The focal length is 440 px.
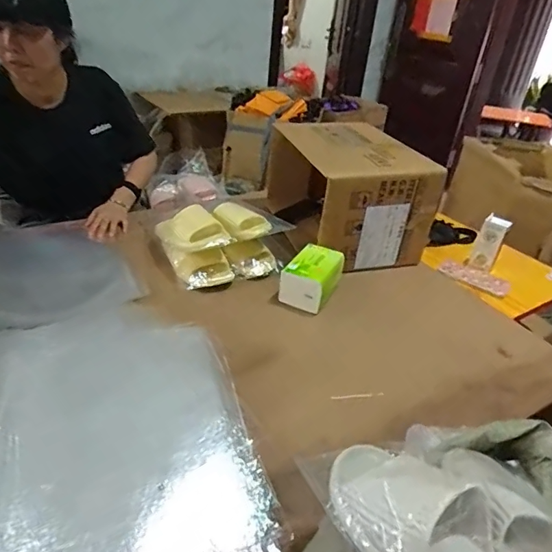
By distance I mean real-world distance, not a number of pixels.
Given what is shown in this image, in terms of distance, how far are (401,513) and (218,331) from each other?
23.53 inches

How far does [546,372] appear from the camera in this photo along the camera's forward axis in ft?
2.641

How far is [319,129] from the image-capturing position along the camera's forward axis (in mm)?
1145

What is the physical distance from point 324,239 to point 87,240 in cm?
54.7

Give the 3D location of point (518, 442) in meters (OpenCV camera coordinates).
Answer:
(0.305, 0.210, 0.567)

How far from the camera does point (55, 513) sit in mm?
498

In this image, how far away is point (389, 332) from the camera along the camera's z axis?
3.334ft

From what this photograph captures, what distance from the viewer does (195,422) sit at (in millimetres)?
616

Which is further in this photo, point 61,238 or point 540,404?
point 61,238

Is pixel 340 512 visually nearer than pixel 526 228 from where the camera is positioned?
Yes

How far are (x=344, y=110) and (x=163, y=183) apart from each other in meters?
1.308

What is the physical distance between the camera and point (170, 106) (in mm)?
2244

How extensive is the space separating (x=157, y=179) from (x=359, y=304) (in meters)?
0.838

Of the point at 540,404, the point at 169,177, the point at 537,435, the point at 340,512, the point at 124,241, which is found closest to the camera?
the point at 340,512

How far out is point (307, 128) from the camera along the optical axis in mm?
1137

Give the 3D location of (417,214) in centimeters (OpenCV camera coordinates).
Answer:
(30.6, -13.4, 96.9)

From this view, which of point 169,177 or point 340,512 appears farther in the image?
point 169,177

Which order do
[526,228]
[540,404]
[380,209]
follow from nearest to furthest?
[540,404]
[380,209]
[526,228]

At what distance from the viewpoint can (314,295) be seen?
0.856 meters

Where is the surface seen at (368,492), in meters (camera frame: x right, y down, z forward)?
(0.086, 0.201, 0.417)

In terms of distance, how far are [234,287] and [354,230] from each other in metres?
0.281

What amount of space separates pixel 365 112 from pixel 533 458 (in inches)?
83.14

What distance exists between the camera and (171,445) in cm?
58.9
